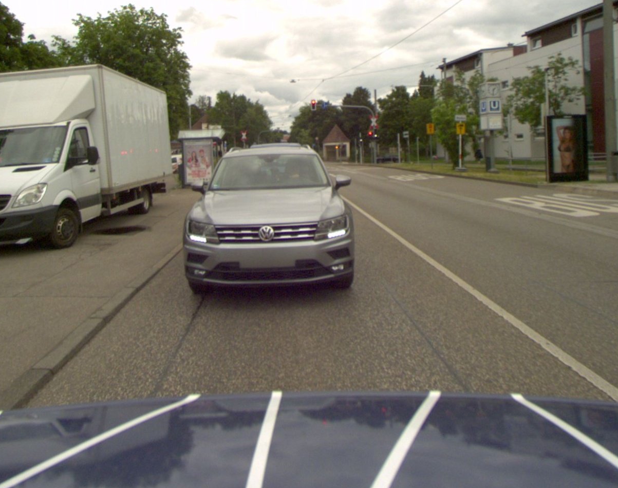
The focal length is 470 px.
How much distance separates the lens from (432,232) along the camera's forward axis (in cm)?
954

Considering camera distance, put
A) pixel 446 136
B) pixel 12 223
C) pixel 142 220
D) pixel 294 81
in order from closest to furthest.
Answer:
pixel 12 223, pixel 142 220, pixel 446 136, pixel 294 81

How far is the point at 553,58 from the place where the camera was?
33.5 m

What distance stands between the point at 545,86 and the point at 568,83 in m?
3.32

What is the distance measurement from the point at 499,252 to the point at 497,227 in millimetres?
2576

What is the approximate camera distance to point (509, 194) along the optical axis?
1585 cm

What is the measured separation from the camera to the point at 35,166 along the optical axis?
7.46m

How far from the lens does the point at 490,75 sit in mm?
45076

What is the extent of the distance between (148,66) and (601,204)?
39.4m

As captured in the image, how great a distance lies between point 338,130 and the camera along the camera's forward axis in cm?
7742

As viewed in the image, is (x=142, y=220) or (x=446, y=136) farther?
(x=446, y=136)

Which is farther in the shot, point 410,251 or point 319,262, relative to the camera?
point 410,251

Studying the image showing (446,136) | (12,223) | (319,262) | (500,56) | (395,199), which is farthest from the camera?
(500,56)

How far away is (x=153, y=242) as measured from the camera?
29.3 ft

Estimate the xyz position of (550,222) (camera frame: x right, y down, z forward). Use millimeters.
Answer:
(5302, -550, 10845)

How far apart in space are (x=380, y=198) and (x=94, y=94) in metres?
10.4

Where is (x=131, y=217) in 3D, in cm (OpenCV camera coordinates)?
(-458, -70, 1174)

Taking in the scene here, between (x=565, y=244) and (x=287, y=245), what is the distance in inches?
236

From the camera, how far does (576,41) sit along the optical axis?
3395 centimetres

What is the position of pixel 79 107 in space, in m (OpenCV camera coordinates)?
(-4.41, -2.58, 8.35)

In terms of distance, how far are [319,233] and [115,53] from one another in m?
43.6

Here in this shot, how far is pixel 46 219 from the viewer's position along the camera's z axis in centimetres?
708
